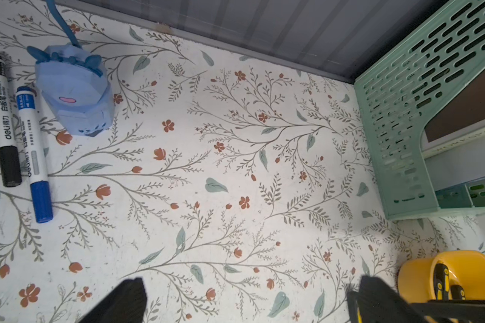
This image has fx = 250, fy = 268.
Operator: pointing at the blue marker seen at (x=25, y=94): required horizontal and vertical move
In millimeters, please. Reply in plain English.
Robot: Go 239 millimeters left and 12 millimeters up.
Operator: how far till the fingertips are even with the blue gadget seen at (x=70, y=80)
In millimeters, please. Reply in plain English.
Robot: Still 163 millimeters.
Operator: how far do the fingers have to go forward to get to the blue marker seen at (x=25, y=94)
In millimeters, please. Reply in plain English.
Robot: Close to 206 millimeters.
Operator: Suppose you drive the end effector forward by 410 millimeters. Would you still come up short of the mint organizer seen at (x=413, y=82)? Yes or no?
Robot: No.
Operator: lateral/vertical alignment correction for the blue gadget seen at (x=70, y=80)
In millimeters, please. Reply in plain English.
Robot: Move 156 millimeters left and 36 millimeters up.
